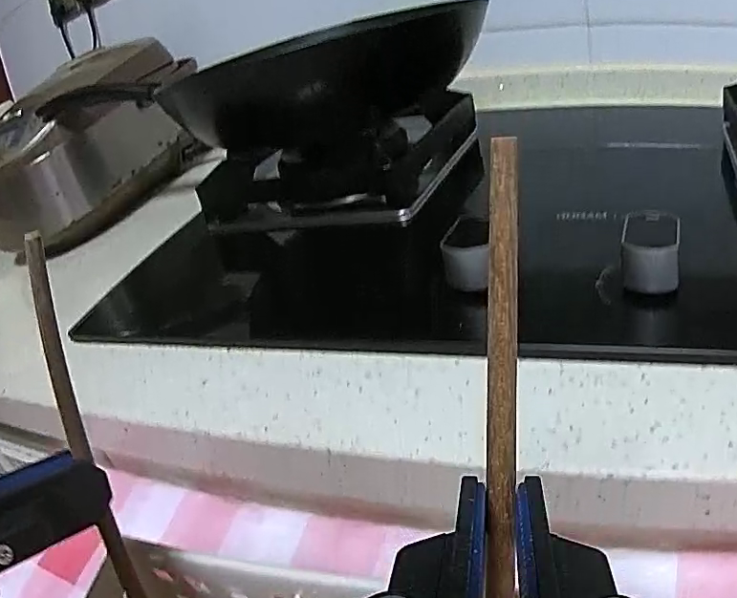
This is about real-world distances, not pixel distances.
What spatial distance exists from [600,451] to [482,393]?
0.069 meters

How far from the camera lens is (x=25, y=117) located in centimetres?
62.6

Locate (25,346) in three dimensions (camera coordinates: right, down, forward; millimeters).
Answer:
(-333, 36, 497)

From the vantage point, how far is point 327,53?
37.9 centimetres

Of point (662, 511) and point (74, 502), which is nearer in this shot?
point (74, 502)

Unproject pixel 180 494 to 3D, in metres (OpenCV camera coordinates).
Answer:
(-0.148, 0.142, 0.417)

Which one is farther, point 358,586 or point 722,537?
point 722,537

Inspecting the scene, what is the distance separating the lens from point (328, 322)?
0.366 metres

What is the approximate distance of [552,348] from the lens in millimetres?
291

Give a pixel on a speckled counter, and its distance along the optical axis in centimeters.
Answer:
(729, 430), 21.6 centimeters

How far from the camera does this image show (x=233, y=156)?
521 mm

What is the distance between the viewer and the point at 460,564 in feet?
0.288

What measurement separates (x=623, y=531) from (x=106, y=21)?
1.087m

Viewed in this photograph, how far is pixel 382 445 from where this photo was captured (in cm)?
27.0

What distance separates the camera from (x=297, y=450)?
0.289 meters

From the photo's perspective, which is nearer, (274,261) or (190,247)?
(274,261)

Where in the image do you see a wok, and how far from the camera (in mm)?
(337, 76), 399 mm

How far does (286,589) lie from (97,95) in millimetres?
582

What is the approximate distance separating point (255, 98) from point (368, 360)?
0.717 ft

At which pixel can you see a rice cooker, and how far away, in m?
(79, 153), 0.656 m
